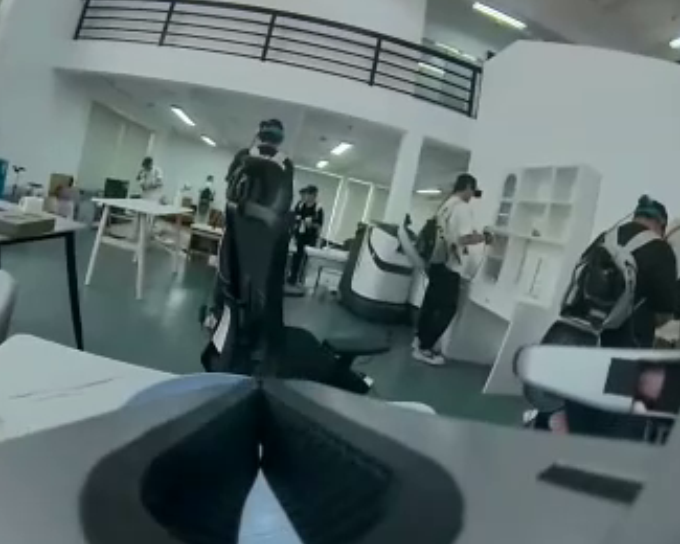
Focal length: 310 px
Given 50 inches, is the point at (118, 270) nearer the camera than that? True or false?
false
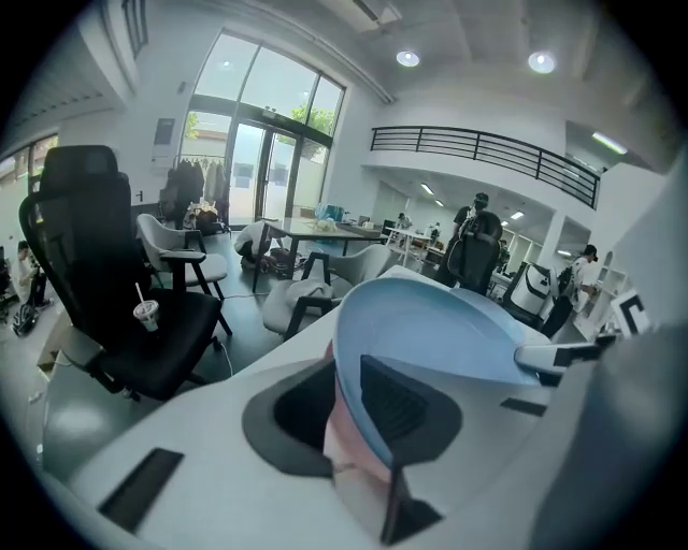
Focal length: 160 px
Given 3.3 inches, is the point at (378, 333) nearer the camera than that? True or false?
false
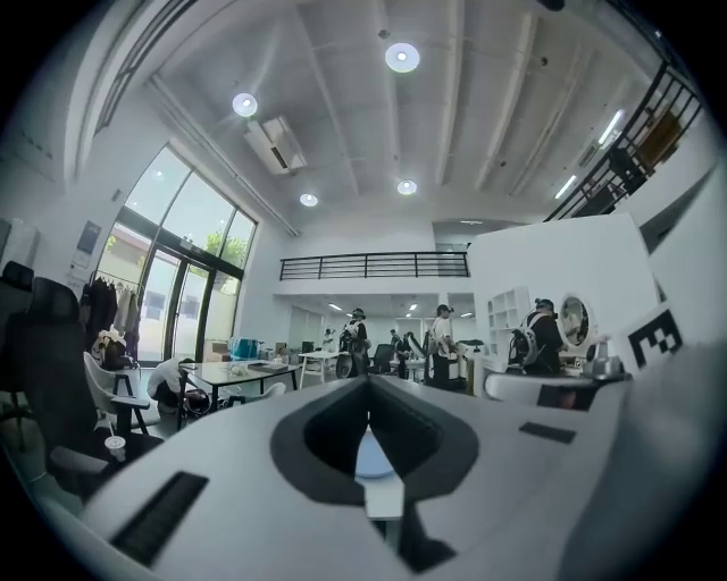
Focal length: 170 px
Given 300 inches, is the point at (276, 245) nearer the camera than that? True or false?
true
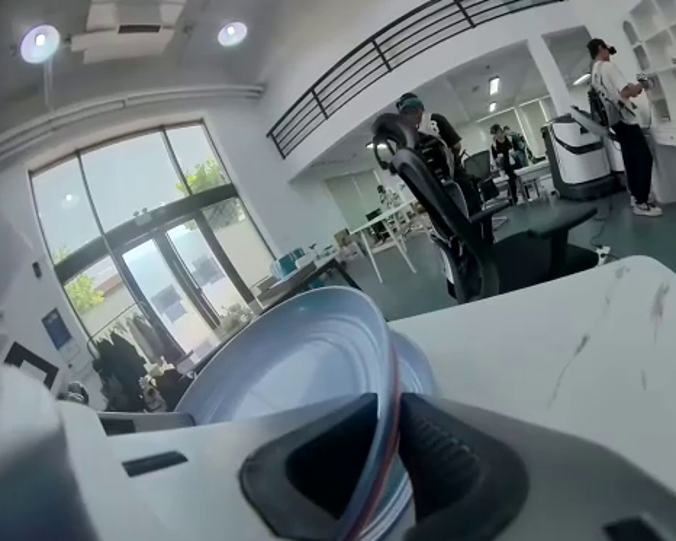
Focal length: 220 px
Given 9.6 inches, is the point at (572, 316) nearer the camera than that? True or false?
true
